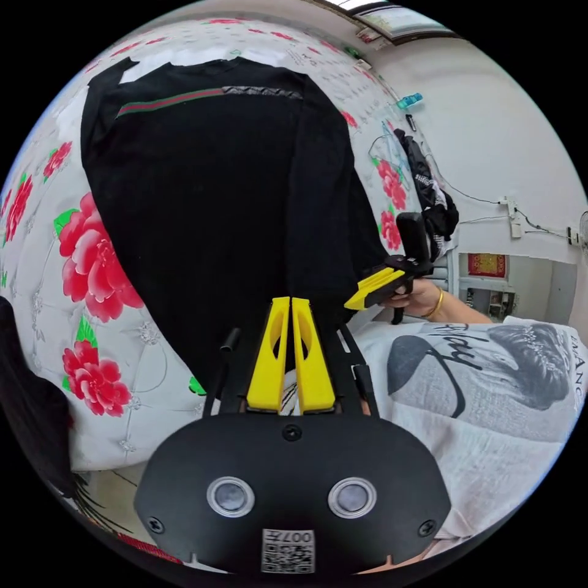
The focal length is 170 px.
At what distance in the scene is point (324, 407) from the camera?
61mm

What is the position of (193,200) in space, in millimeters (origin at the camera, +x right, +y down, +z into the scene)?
(-127, -123, 171)

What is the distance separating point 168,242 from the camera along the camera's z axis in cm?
16.2

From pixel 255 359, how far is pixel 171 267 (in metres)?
0.168

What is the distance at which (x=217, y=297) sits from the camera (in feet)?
0.658

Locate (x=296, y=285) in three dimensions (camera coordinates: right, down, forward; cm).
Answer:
(0.0, -2.2, 25.3)

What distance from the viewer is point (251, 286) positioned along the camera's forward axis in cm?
22.3

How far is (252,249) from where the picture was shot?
219mm

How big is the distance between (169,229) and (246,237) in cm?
9.9

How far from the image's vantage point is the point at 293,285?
251 millimetres

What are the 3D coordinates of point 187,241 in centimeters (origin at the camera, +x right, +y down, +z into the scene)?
(-12.9, -7.0, 17.5)

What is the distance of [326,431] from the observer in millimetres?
46

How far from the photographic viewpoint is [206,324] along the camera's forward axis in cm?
19.4

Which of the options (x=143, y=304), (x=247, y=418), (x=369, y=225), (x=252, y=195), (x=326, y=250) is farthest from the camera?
(x=369, y=225)

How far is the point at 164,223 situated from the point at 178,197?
37 millimetres

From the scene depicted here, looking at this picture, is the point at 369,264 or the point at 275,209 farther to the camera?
the point at 369,264

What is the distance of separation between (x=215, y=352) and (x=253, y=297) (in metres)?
0.088

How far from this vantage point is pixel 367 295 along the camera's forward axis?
20.6cm

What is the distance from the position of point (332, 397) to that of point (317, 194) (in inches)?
11.57

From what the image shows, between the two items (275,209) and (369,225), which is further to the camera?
(369,225)

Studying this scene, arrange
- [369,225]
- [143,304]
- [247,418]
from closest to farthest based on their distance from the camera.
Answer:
[247,418] → [143,304] → [369,225]

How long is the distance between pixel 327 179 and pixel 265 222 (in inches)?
6.25

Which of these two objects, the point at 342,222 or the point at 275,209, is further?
the point at 342,222
